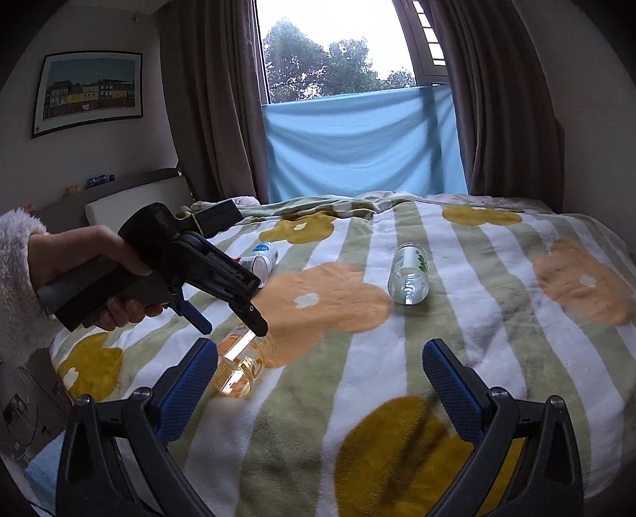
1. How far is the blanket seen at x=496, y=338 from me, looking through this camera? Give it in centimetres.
23.1 centimetres.
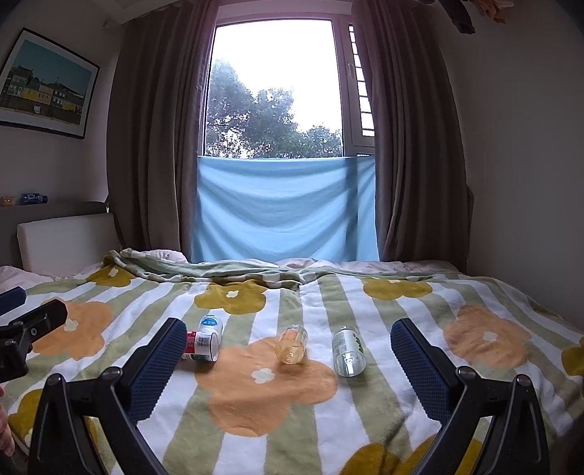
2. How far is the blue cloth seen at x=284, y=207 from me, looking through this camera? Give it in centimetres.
133.1 centimetres.
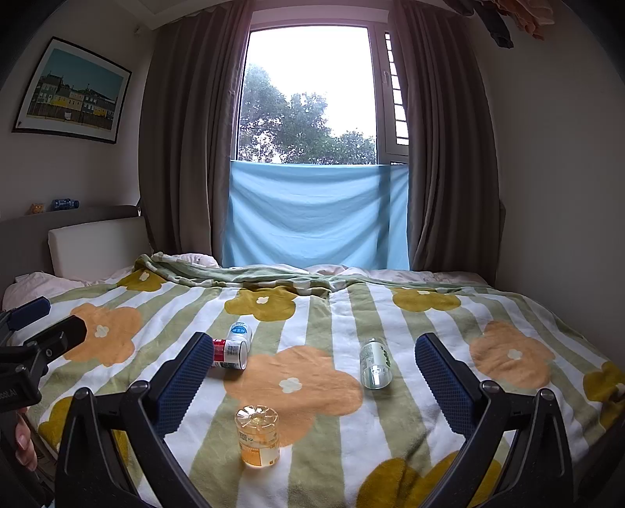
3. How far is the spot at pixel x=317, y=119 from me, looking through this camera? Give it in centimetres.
121.2 centimetres.
